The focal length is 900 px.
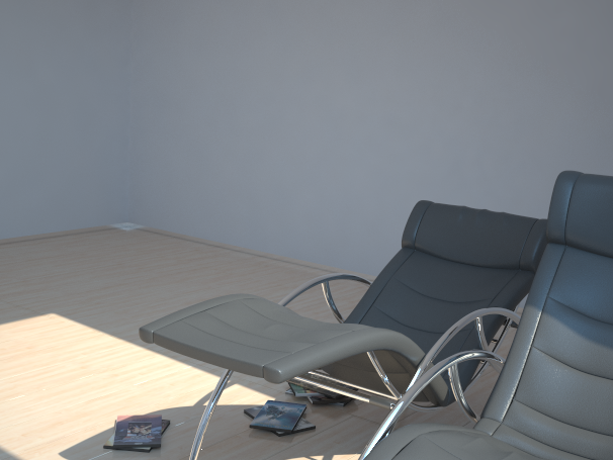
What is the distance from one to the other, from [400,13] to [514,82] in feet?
3.41

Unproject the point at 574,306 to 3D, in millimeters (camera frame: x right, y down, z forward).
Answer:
(964, 277, 3194)

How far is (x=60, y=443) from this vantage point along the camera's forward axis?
375cm

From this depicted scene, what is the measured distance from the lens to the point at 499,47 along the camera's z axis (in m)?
5.99

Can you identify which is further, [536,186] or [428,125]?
[428,125]

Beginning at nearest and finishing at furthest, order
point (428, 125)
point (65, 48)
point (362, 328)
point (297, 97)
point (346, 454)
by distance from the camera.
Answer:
point (362, 328) < point (346, 454) < point (428, 125) < point (297, 97) < point (65, 48)

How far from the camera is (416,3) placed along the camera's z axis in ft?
20.8

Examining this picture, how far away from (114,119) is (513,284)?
5.11m

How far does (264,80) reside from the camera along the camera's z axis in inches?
286

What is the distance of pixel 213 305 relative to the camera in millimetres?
3277

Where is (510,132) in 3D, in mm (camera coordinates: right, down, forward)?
(1382, -658, 6003)

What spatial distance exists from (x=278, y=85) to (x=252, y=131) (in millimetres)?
472

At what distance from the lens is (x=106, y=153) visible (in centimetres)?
815

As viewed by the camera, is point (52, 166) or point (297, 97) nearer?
point (297, 97)

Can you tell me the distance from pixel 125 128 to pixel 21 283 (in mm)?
2427

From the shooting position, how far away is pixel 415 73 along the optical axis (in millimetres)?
6409

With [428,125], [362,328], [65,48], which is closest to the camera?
[362,328]

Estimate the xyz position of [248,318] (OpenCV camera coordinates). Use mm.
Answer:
(-204, 314, 3195)

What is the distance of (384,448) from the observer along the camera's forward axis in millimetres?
2536

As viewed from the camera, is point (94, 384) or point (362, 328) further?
point (94, 384)

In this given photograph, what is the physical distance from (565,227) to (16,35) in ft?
17.5

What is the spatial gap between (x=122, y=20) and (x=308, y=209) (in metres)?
2.54

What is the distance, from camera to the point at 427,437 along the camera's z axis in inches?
103
